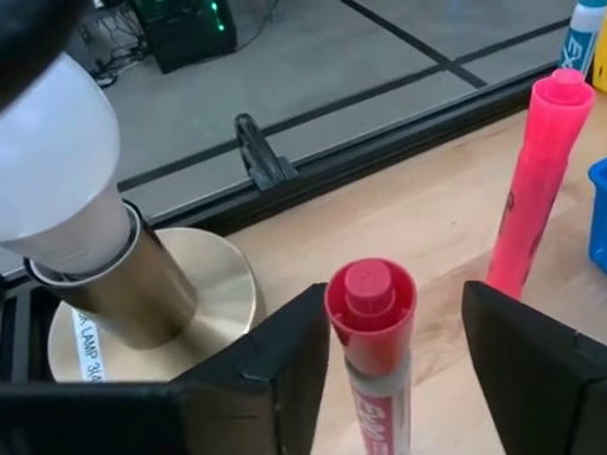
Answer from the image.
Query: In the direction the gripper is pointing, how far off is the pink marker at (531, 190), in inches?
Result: 1.8 in.
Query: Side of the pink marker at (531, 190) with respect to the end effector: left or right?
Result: From what I can see, right.
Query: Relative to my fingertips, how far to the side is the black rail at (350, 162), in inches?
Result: 0.7 in to the left.
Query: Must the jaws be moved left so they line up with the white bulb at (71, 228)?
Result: yes
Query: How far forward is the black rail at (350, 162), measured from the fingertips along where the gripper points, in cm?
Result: The black rail at (350, 162): 17.4 cm.
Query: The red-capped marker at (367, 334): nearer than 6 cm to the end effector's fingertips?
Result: yes
